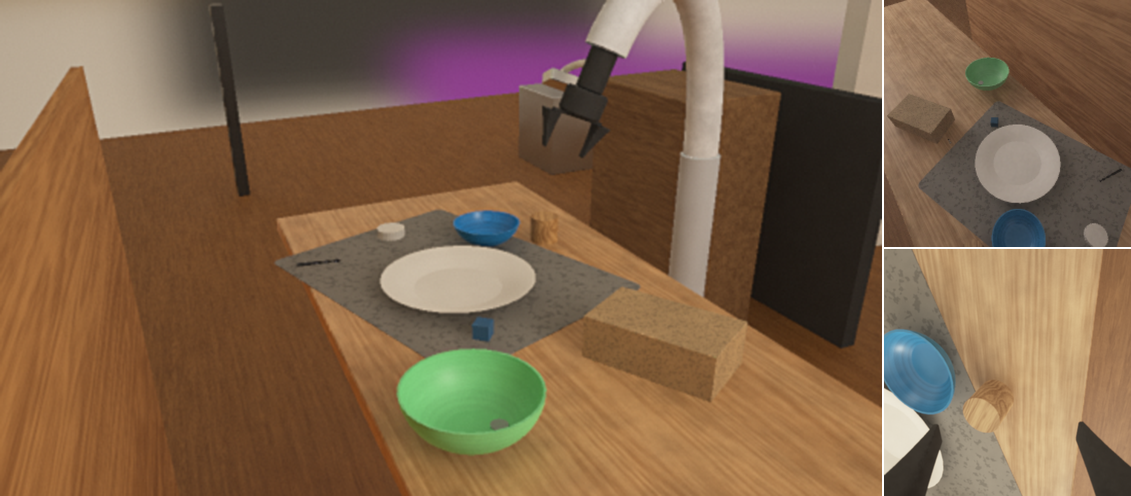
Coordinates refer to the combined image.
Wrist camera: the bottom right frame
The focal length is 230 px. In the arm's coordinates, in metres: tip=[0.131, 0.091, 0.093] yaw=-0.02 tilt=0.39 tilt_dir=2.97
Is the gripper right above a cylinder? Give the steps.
Cylinder: at (989, 406)
Spot straight below the gripper: (1054, 351)
Gap right in the picture: about -0.061 m
Gap up in the picture: about -0.056 m
Picture right, in the arm's axes = (cos(yaw), sin(yaw)) = (cos(-0.02), sin(-0.02)) = (1.000, -0.020)
Picture up, in the arm's axes = (-sin(yaw), cos(yaw)) = (0.020, 1.000)
Move = gap right * picture right + gap up * picture up = -0.061 * (1.000, -0.020) + (-0.056) * (0.020, 1.000) = (-0.062, -0.055) m
Goal = tip + move = (0.131, 0.091) + (-0.062, -0.055) = (0.069, 0.036) m
Length of the move = sqrt((-0.062)^2 + (-0.055)^2) = 0.083 m
Lined up (within 0.02 m)? 0.083 >= 0.02, so no
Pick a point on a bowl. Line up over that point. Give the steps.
Bowl: at (916, 370)
Spot straight below the gripper: (1054, 351)
Gap right in the picture: about -0.199 m
Gap up in the picture: about -0.053 m
Picture right, in the arm's axes = (cos(yaw), sin(yaw)) = (cos(-0.02), sin(-0.02)) = (1.000, -0.020)
Picture up, in the arm's axes = (-sin(yaw), cos(yaw)) = (0.020, 1.000)
Move = gap right * picture right + gap up * picture up = -0.199 * (1.000, -0.020) + (-0.053) * (0.020, 1.000) = (-0.200, -0.049) m
Goal = tip + move = (0.131, 0.091) + (-0.200, -0.049) = (-0.069, 0.042) m
Length of the move = sqrt((-0.200)^2 + (-0.049)^2) = 0.206 m
Lined up already (within 0.02 m)? 0.206 >= 0.02, so no
